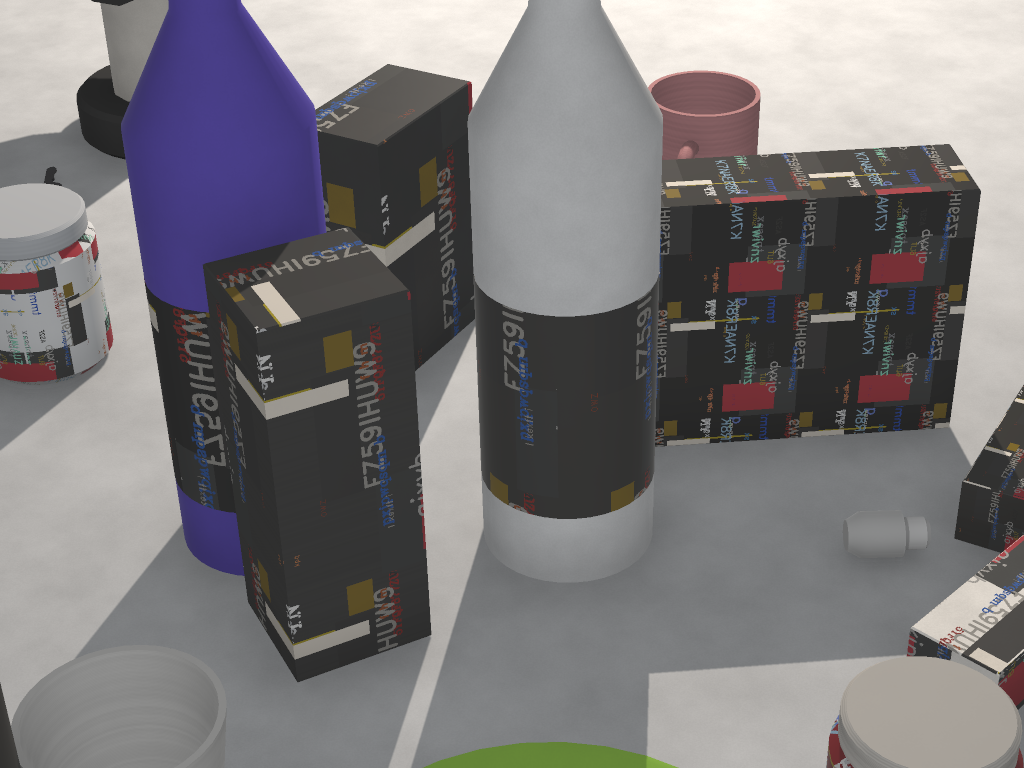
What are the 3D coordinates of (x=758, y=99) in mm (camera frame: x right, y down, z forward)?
(154, -177, 1103)

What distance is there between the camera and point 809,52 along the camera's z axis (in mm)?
1451

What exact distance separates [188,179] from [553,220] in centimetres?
16.1

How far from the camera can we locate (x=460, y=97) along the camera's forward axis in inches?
40.04

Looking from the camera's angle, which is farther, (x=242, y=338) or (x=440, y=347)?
(x=440, y=347)

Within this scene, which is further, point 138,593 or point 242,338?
point 138,593

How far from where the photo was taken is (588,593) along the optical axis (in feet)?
2.884

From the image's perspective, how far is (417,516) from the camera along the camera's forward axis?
2.669 ft

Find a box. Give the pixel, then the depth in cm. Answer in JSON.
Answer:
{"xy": [811, 293], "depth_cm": 93.7}

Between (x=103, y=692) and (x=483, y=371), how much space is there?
0.240 meters

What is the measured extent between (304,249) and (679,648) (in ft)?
0.853

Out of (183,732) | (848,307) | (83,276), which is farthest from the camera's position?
(83,276)

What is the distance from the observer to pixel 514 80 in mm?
766

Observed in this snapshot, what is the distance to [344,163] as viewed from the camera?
0.971 metres

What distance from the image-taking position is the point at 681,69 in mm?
1427

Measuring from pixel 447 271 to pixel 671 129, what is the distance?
6.65 inches

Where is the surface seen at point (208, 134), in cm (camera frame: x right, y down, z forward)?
(-13.2, -10.8, 76.9)

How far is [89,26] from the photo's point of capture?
5.039 ft
